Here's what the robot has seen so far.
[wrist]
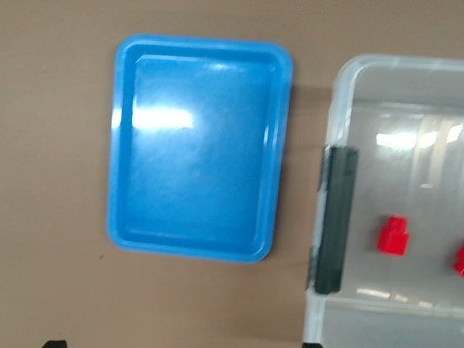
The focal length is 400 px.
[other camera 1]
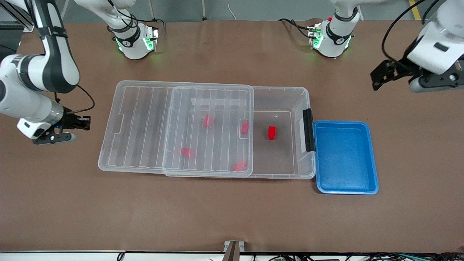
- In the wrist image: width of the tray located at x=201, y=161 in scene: 26 centimetres
